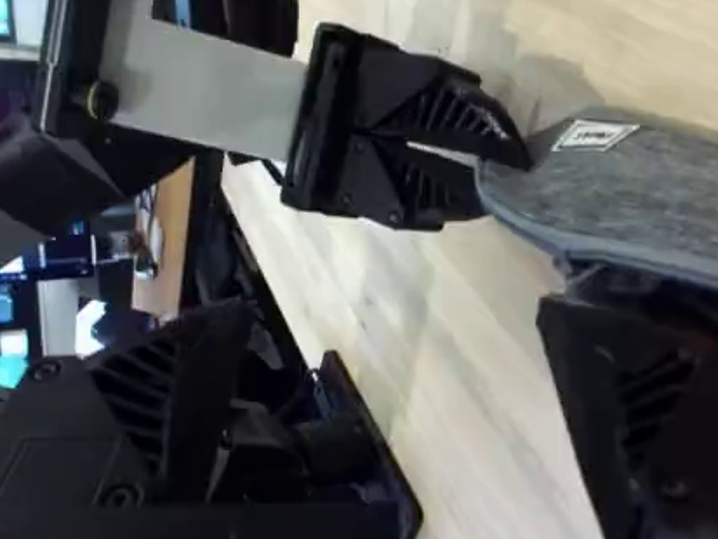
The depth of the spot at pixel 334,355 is 64 cm.
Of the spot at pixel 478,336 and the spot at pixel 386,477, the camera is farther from the spot at pixel 386,477.
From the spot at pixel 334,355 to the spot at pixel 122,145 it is 33 cm.
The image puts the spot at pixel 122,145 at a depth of 37 cm.
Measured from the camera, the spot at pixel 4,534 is 10 cm away.
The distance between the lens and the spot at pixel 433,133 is 32 cm.
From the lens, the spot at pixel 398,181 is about 33 cm away.
